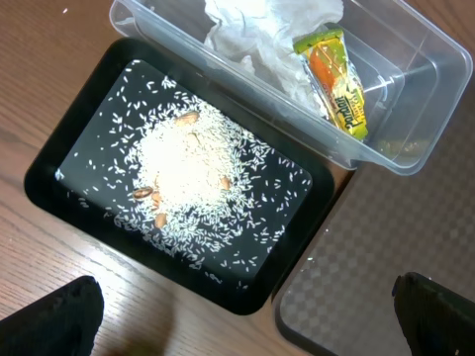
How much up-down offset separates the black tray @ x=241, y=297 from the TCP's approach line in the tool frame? Shift 21.6 cm down to line up.
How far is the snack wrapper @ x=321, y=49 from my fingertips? I estimate 29.7 cm.
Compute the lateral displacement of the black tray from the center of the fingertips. About 0.4 cm to the left.
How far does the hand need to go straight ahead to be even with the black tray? About 20.4 cm.
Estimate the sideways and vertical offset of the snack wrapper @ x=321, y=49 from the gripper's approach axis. It's 7.8 cm to the right and 4.6 cm up in the gripper's frame.
